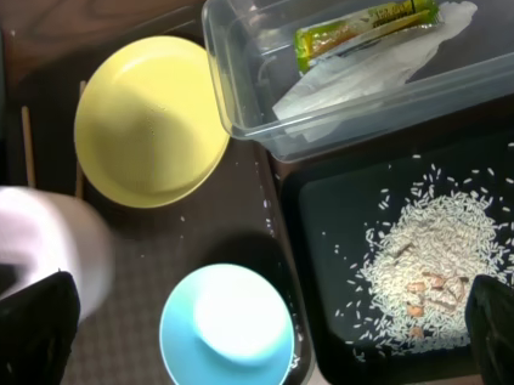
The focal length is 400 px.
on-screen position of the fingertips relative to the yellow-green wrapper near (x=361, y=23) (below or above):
below
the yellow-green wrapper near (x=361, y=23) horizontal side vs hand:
right
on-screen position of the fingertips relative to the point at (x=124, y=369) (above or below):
above
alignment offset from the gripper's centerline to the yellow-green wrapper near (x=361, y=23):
right: 8.5 centimeters, then up: 3.9 centimeters
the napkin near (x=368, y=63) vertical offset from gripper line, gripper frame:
up: 0.6 centimeters
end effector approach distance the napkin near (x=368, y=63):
29.3 centimeters
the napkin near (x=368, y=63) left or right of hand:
right
